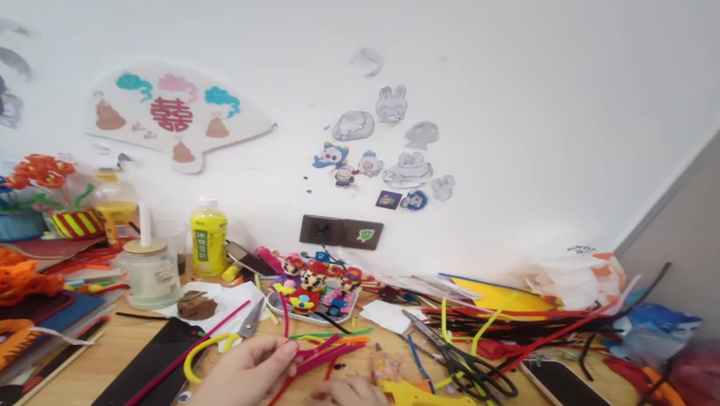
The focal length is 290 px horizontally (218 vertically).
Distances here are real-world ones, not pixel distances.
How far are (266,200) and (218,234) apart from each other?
0.429 feet

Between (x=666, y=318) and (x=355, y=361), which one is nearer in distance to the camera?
(x=355, y=361)

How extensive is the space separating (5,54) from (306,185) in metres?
0.521

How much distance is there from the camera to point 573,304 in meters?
0.556

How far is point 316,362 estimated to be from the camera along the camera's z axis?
34.2 cm

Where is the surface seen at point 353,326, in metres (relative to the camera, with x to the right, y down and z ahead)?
(-0.011, 0.267, 0.433)

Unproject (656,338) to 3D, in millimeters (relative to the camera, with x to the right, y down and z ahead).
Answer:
(445, 275, 443)

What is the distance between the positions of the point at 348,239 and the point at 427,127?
1.028ft

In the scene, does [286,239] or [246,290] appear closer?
[246,290]

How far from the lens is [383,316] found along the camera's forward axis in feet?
1.544

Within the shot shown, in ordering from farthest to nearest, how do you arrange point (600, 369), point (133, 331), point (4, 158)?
point (4, 158), point (600, 369), point (133, 331)

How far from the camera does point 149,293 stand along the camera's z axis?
0.384 metres

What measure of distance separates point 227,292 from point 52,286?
0.236m

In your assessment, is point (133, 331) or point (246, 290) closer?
point (133, 331)

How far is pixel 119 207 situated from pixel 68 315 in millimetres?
280

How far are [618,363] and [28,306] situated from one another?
0.894m

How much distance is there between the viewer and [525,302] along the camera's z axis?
0.621m

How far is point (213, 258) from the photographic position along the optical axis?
514mm

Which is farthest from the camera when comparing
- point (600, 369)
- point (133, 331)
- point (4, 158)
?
point (4, 158)

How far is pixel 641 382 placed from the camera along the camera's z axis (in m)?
0.417

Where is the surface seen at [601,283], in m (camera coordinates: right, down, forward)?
(0.470, 0.215, 0.587)

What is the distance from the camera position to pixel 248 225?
0.592 meters

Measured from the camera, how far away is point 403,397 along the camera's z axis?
0.961 ft
